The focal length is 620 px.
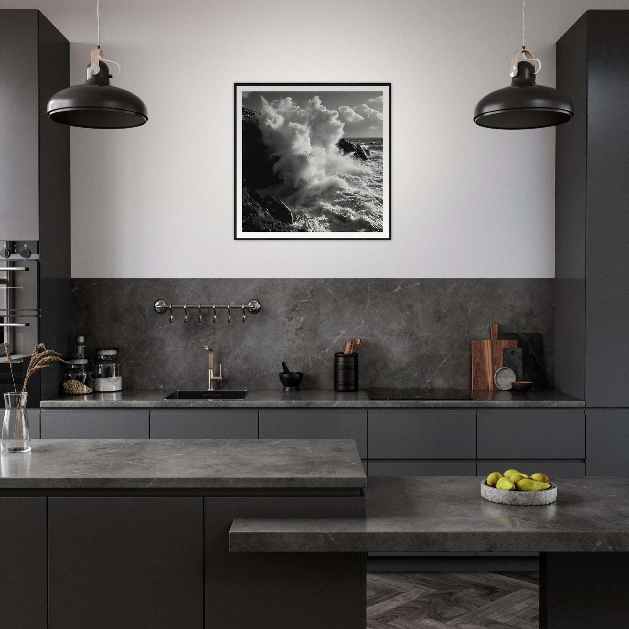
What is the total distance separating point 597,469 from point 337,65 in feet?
10.7

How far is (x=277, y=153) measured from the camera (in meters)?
4.46

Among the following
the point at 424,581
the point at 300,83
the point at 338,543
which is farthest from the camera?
the point at 300,83

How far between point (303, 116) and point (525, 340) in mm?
2276

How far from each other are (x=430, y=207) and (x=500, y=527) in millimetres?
2987

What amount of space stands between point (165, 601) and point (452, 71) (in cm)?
392

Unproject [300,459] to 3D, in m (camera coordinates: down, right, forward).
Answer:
(0.53, -0.05, 2.26)

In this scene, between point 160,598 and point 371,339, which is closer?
point 160,598

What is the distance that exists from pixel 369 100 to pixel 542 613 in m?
3.49

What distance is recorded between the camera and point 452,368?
14.7 feet

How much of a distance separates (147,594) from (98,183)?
3.23 meters

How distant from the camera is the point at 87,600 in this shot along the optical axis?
6.73 feet

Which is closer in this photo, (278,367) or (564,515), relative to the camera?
(564,515)

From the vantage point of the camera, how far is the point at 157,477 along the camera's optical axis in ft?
6.63

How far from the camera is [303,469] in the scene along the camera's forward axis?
2.11m

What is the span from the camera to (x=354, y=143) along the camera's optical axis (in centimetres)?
446

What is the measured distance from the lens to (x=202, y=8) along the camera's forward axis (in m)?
4.47

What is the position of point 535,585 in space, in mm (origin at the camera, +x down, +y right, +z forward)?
(1603, 1309, 3658)

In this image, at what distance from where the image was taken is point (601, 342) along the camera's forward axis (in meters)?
3.90

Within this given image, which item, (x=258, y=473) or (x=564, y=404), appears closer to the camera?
(x=258, y=473)

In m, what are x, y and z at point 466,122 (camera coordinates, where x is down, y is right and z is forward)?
(-1.39, 1.10, 4.47)

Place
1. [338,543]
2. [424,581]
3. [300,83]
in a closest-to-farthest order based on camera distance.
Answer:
[338,543], [424,581], [300,83]

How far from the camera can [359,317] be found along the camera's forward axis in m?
4.48
